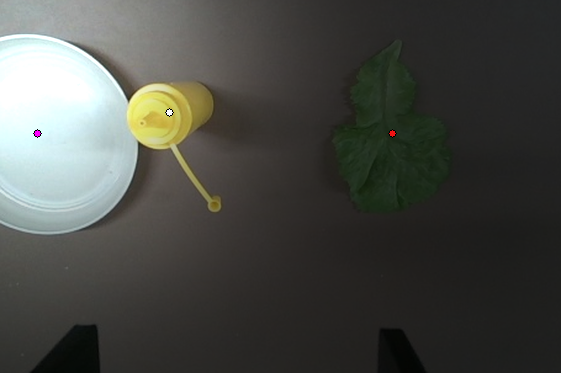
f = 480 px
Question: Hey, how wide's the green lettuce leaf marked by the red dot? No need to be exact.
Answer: I'd estimate 9 centimeters.

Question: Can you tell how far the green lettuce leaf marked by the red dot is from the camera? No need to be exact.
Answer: Looks like 46 centimeters.

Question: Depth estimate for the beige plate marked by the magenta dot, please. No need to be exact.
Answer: It's roughly 48 centimeters from the lens.

